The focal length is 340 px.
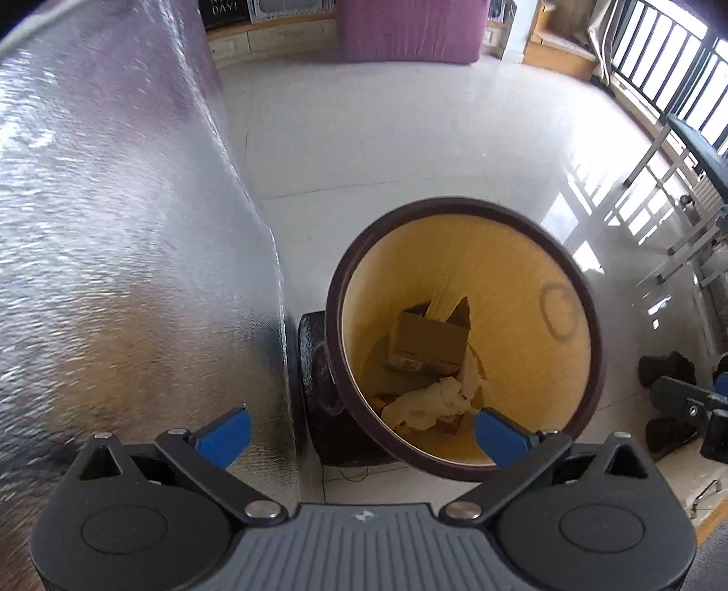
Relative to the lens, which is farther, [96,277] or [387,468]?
[387,468]

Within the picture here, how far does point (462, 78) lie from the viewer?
1250 mm

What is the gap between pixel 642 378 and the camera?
753 mm

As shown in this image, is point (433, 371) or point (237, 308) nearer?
point (237, 308)

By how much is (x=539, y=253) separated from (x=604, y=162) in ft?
4.545

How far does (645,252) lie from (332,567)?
55.80 inches

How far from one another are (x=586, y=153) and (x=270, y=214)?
1.338 m

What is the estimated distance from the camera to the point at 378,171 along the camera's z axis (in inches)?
38.62

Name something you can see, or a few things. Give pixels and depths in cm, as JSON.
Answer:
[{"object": "round trash bin", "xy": [463, 336], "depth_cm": 39.6}, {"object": "brown cardboard box", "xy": [427, 343], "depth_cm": 39.3}]

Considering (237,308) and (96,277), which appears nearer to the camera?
(96,277)

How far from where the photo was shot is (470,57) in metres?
1.251

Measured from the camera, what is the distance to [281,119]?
1082 millimetres

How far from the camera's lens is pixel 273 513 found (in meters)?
0.061

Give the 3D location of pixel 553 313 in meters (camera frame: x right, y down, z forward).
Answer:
(0.198, -0.019, 0.314)

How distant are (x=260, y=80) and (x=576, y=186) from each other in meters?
1.444

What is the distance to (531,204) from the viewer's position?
3.138ft

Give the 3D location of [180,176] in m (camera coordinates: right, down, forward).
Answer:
(-0.125, -0.106, 0.190)

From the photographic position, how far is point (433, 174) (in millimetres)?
983
